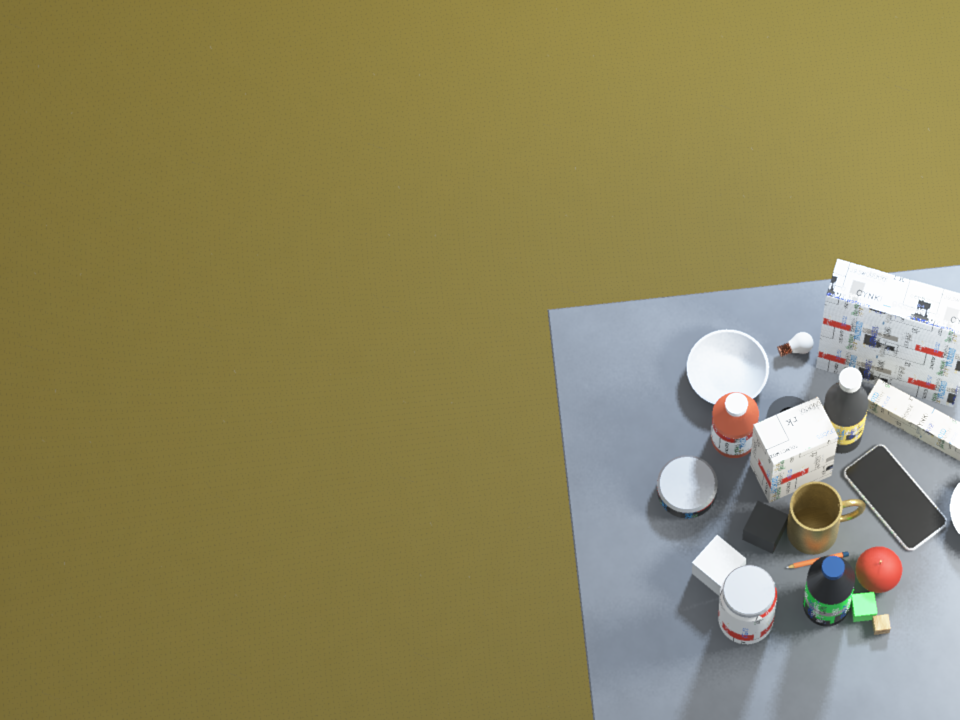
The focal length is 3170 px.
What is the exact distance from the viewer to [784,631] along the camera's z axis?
4.401 meters

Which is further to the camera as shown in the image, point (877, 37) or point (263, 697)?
point (877, 37)

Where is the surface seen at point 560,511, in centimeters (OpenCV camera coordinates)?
(13.5, 25.4, 531.9)

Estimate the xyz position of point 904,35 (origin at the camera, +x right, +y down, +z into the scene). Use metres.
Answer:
(0.749, -0.573, 5.594)

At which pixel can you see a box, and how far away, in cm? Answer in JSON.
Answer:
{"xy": [793, 449], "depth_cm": 431.4}

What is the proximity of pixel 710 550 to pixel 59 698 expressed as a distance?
136.1cm

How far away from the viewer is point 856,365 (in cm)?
447.3

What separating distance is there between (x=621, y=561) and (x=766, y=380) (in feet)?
1.088

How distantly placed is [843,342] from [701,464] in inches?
10.36

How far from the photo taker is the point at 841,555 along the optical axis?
442.8 centimetres

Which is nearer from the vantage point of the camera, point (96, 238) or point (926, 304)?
point (926, 304)

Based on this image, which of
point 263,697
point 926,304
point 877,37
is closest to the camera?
point 926,304

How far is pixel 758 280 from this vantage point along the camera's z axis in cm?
544.6

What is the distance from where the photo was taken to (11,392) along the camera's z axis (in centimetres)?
544.3

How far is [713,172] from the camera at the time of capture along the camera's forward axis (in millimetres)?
5521

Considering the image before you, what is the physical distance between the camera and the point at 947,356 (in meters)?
4.331

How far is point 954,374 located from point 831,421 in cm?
18.2

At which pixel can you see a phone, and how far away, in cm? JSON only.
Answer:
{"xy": [895, 497], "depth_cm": 445.2}

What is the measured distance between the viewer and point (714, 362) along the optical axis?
4.541 meters
